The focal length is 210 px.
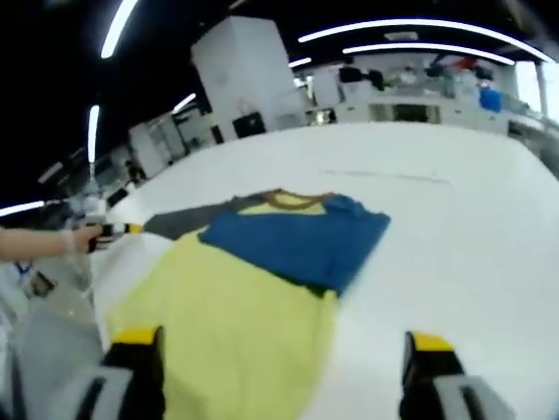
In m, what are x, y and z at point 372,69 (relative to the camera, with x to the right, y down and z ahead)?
(2.400, -3.794, 4.264)

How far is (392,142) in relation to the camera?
569mm

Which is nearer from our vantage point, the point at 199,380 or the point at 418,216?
the point at 199,380

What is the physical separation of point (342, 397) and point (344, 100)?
2.60 m

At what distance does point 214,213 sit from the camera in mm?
472

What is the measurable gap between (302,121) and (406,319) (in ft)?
9.42

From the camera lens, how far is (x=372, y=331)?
0.15 meters

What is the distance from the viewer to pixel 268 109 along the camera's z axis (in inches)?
105.33

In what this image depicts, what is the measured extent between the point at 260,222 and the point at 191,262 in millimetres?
138

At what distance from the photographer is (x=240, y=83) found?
252.5cm

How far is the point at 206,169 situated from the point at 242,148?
0.26 m

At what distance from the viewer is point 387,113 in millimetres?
2499

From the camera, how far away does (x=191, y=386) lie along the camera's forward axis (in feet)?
0.45

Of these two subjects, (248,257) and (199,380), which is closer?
(199,380)

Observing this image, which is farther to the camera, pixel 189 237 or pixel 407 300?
pixel 189 237

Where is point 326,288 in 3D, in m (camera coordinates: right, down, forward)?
(0.048, 0.079, 0.201)

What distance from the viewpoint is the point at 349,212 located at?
0.31 metres
